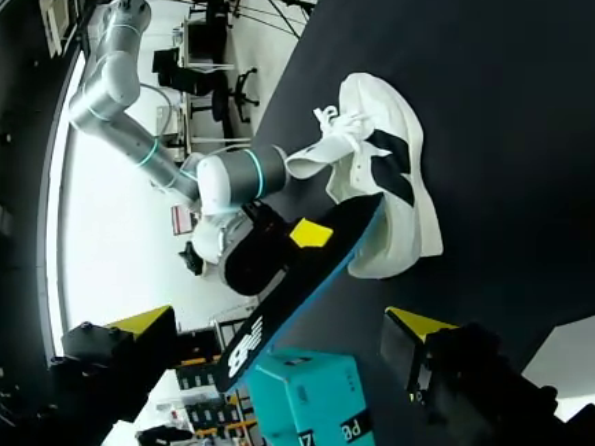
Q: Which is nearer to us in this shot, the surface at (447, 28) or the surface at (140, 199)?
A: the surface at (447, 28)
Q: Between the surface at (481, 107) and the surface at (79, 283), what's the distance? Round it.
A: 364 centimeters
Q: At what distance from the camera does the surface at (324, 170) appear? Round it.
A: 58 centimeters
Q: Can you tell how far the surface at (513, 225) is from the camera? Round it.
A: 25 centimeters
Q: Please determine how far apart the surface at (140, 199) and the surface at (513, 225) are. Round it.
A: 362 centimeters
